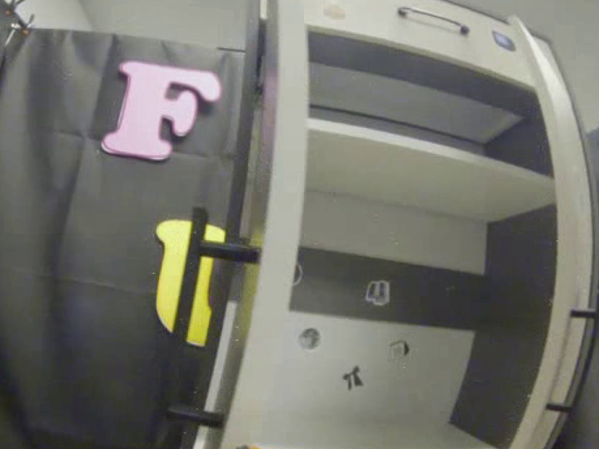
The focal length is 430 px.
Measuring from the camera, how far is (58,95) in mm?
931

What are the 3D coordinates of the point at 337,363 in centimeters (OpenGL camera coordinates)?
(7.9, -25.6, -67.6)

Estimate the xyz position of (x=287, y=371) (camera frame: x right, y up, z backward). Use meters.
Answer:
(-0.005, -0.268, -0.655)

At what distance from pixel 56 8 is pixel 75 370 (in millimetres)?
2551

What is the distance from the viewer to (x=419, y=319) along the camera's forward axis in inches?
28.31

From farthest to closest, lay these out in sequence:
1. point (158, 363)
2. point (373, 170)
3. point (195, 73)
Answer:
point (195, 73) > point (158, 363) > point (373, 170)

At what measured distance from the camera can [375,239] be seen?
2.353 ft

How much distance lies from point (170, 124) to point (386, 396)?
0.887 meters

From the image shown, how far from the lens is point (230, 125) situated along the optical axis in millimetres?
1102

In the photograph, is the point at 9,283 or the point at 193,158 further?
the point at 193,158

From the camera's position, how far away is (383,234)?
722mm

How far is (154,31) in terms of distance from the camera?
9.417ft

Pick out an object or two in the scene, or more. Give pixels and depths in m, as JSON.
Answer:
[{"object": "grey cabinet", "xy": [402, 165], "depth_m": 0.549}]

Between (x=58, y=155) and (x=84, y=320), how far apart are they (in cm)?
46.4

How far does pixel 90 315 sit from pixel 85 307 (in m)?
0.023

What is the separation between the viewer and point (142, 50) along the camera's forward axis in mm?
1108

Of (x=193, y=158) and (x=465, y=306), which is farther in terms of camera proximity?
(x=193, y=158)

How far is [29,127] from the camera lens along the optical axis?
2.817ft
